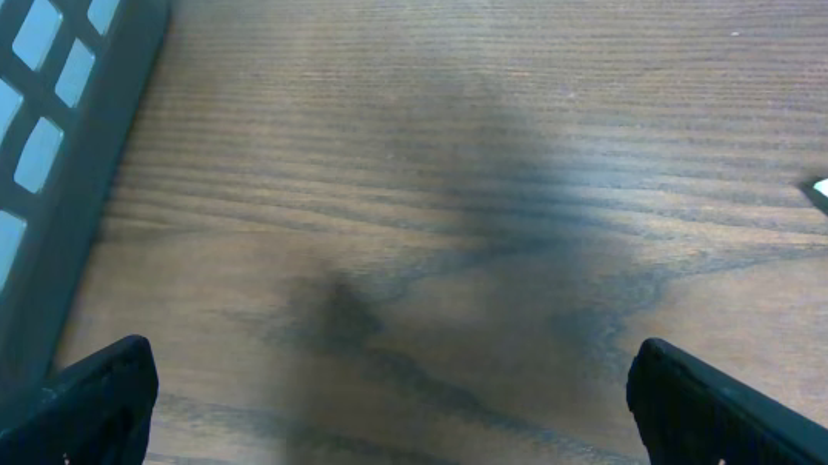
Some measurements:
Looking at the gripper, is the grey basket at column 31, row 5 off to its left or its right?
A. left
B. right
Answer: A
Please tell me the depth of the grey basket as seen from the camera.
A. 0.26 m
B. 0.16 m
Answer: B
Which vertical way does the arm shift, in its camera's picture, to aim straight at the grey basket?
A. down
B. up
Answer: B
